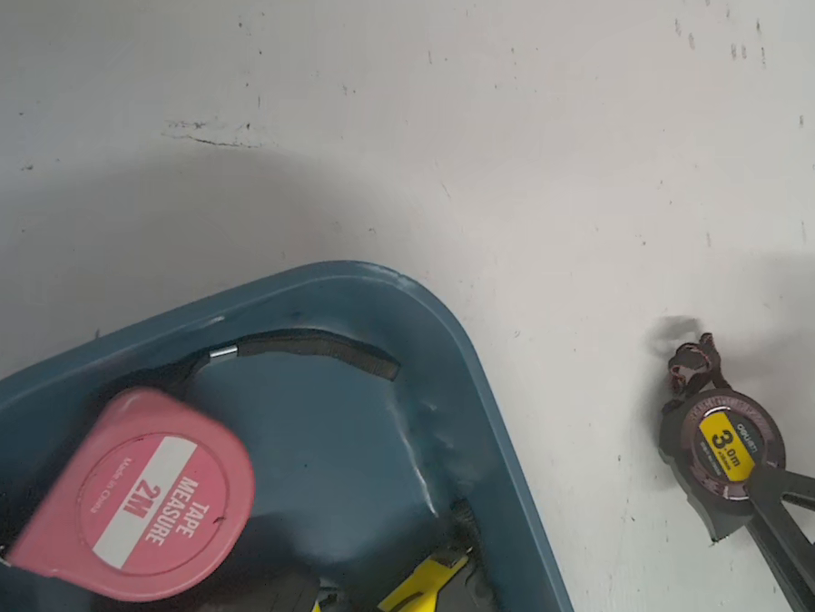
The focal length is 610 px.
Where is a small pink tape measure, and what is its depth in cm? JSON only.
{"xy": [136, 523], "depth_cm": 19.5}
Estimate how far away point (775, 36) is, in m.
0.48
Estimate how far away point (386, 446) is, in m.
0.27
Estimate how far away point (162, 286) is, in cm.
23.9
